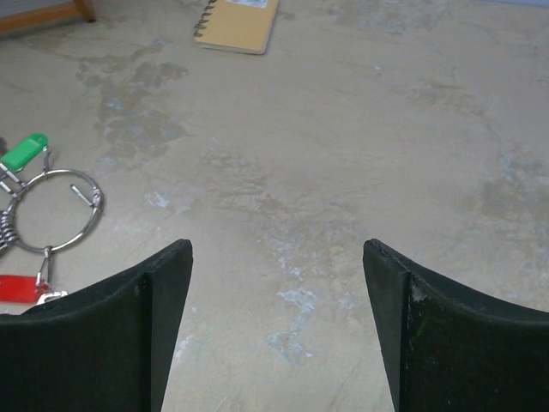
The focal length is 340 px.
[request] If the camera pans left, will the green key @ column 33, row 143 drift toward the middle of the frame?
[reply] Yes.
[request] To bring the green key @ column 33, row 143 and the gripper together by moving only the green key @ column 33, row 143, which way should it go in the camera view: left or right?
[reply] Right.
